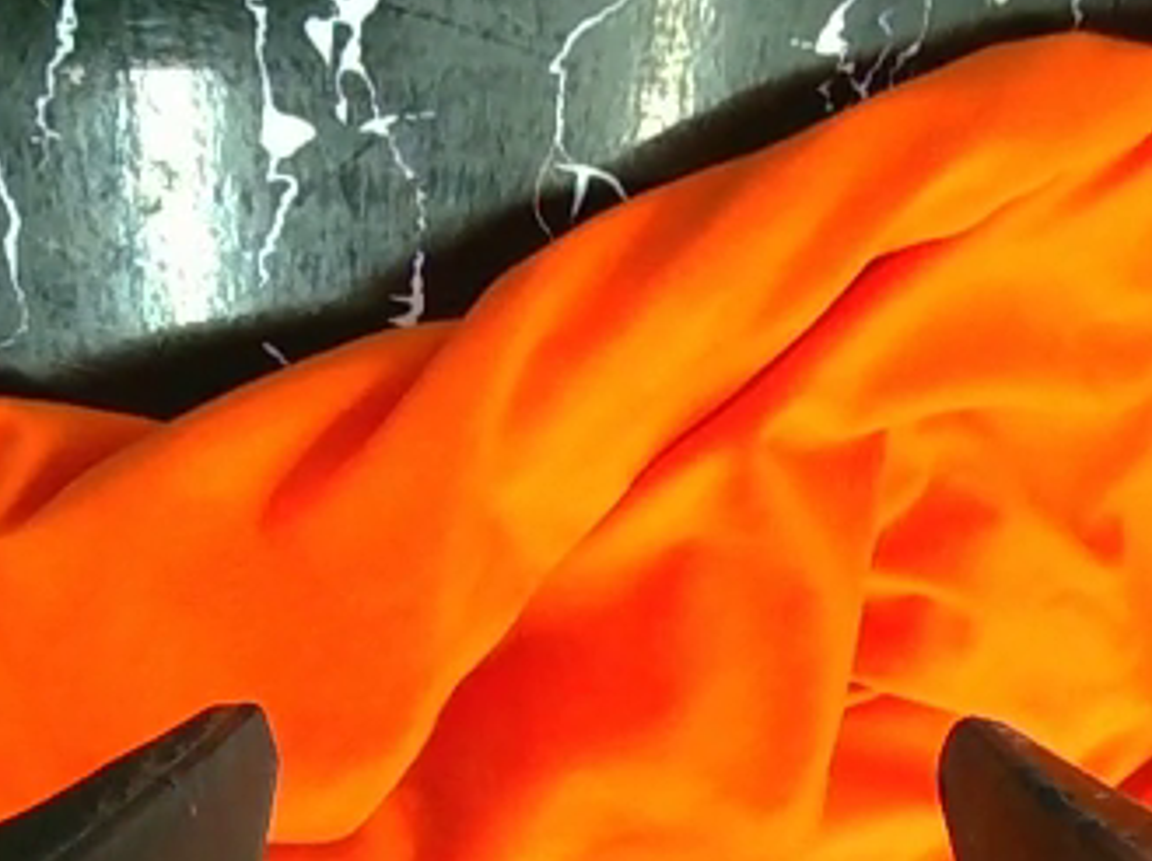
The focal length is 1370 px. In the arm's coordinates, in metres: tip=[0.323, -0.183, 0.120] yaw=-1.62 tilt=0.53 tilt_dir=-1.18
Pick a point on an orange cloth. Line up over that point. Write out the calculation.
Orange cloth: at (1034, 397)
Spot straight below the gripper: (326, 350)
Offset right in the image ≈ 0.148 m
Offset up in the image ≈ -0.042 m
Image right, in the arm's axes = (cos(yaw), sin(yaw)) = (cos(-1.62), sin(-1.62)) = (-0.049, -0.999)
Image up, in the arm's axes = (-sin(yaw), cos(yaw)) = (0.999, -0.049)
Move = offset right × image right + offset up × image up = 0.148 × (-0.049, -0.999) + (-0.042) × (0.999, -0.049) = (-0.049, -0.146) m
Target = tip + move = (0.323, -0.183) + (-0.049, -0.146) = (0.274, -0.329) m
Distance to move = √((-0.049)² + (-0.146)²) = 0.154 m
Lined up before moving (within 0.02 m)? 0.154 ≥ 0.02, so no
